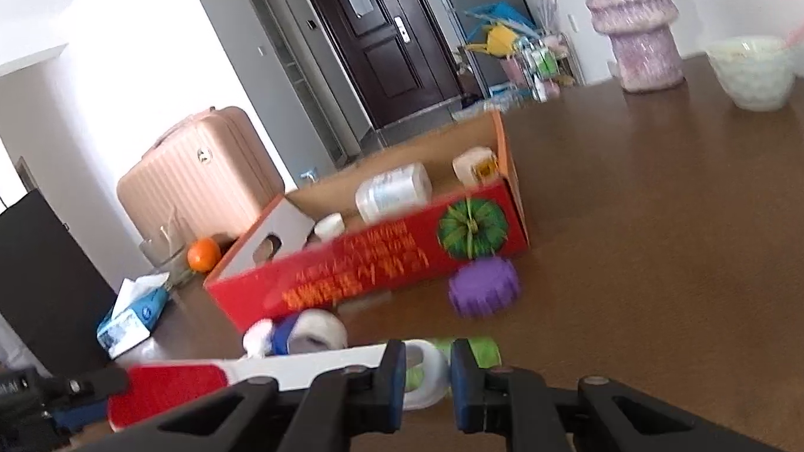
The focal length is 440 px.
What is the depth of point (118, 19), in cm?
235.7
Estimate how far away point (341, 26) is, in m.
4.434
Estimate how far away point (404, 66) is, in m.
4.626
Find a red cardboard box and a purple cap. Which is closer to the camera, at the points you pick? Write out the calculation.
Red cardboard box: pixel (416, 245), depth ≈ 36.3 cm
Purple cap: pixel (485, 285), depth ≈ 31.4 cm
Depths: 31.4 < 36.3
Closer to the camera: purple cap
